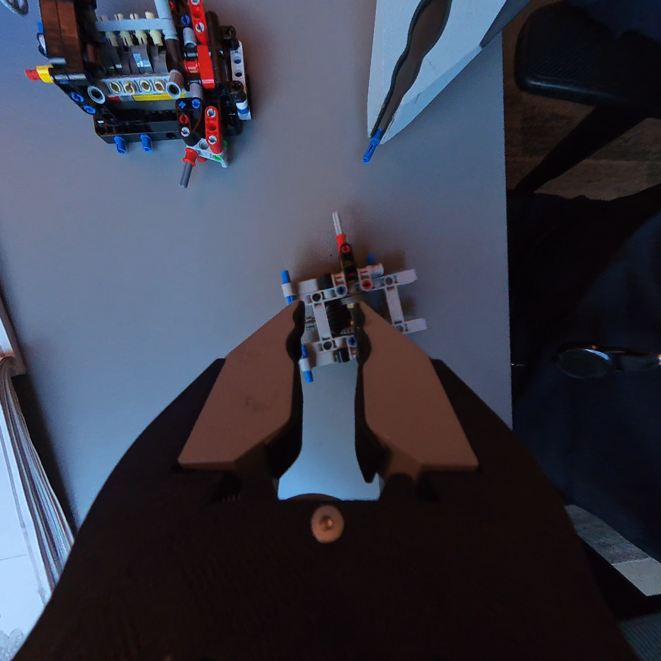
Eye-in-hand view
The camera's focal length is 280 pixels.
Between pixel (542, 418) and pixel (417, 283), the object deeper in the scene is pixel (542, 418).
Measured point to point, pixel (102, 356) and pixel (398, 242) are 22 cm apart.
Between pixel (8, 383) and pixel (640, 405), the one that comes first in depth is pixel (8, 383).
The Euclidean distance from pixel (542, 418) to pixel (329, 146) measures 30 cm.
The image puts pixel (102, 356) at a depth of 18 cm.
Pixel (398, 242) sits 20 cm from the camera.
